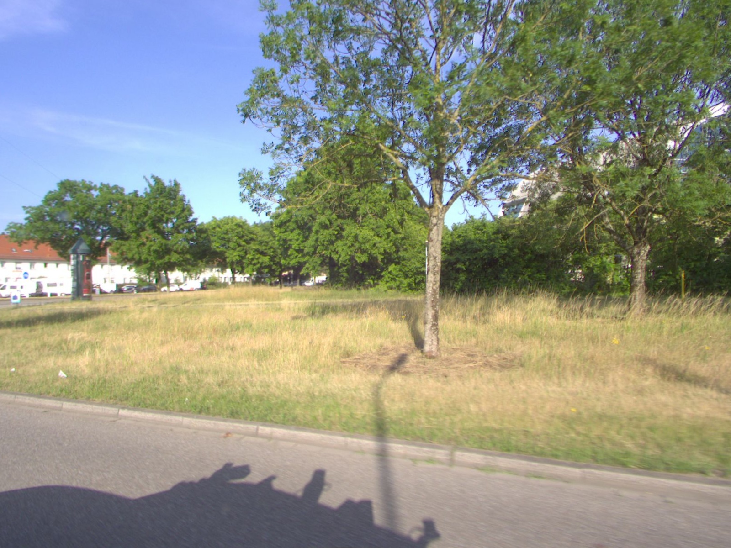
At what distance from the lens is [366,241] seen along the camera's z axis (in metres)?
30.5

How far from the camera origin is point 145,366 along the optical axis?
26.3 ft

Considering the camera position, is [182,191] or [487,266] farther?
[182,191]

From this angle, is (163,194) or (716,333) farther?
(163,194)

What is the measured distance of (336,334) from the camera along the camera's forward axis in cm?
1248

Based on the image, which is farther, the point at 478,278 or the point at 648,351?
the point at 478,278

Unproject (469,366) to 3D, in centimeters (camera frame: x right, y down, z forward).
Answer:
(192, 165, 841)

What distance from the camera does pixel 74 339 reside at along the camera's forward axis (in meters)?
11.5

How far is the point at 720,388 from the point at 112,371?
9467 millimetres

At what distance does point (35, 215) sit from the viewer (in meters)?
47.6

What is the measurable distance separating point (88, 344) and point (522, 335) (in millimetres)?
10823

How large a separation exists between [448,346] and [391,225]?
2050 cm

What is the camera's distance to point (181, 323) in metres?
16.4

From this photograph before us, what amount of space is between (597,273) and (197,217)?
36.3 m

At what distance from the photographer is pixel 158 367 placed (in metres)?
7.75

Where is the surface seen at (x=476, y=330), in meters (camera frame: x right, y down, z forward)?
(3.01, 1.48, 12.36)

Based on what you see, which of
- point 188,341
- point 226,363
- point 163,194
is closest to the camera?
point 226,363

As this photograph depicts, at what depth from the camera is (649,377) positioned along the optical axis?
7.36 m

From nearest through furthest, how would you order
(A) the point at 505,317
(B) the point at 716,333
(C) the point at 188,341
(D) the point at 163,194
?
(B) the point at 716,333, (C) the point at 188,341, (A) the point at 505,317, (D) the point at 163,194

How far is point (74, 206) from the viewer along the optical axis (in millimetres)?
50952

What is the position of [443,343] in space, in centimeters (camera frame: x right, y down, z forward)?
(194, 168, 1137)

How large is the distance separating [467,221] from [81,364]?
26.4 metres

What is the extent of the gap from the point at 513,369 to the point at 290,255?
36836 millimetres
